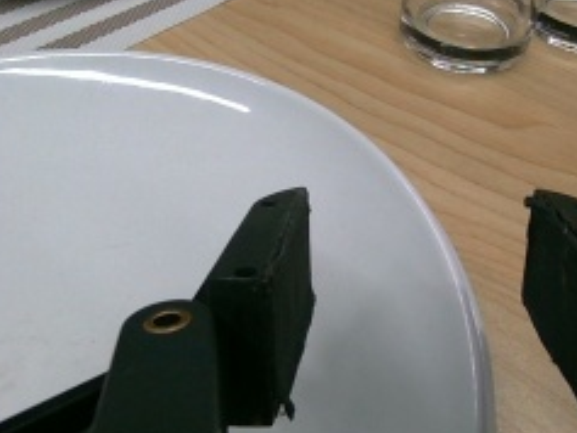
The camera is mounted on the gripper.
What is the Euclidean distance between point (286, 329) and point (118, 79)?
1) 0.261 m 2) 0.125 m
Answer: 2)
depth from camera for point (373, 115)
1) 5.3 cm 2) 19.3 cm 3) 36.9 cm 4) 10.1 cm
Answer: 2)
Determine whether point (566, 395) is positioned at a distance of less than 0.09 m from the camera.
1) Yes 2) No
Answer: 2)
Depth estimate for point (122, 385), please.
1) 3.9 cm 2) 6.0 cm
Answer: 2)
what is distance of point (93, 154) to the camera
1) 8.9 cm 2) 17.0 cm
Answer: 2)
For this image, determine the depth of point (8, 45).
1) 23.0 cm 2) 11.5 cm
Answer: 1)
